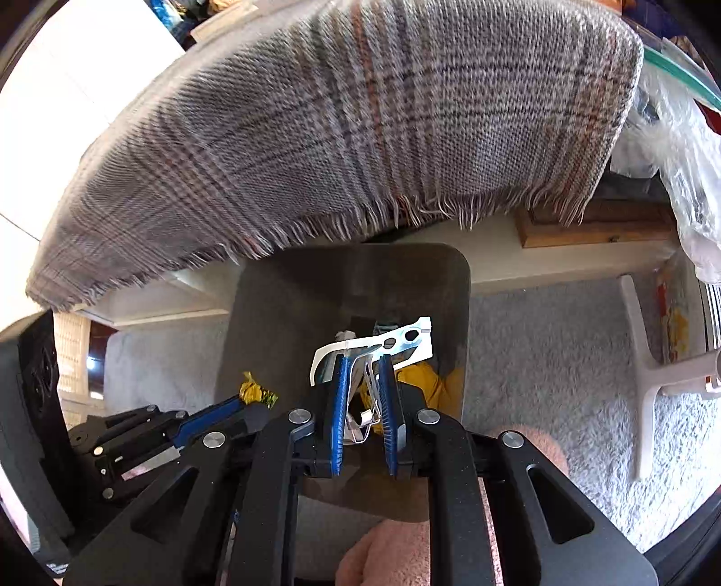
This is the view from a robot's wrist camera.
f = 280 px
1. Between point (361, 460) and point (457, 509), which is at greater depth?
Point (361, 460).
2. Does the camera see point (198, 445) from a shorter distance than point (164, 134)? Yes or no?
Yes.
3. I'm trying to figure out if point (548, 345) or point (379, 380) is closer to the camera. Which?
Point (379, 380).
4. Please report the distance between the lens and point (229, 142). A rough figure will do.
About 12 cm.
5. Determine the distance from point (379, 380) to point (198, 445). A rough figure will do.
About 7 cm.
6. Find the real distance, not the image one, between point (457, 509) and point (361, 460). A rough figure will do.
About 25 cm.
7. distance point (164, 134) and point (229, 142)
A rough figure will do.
About 4 cm.
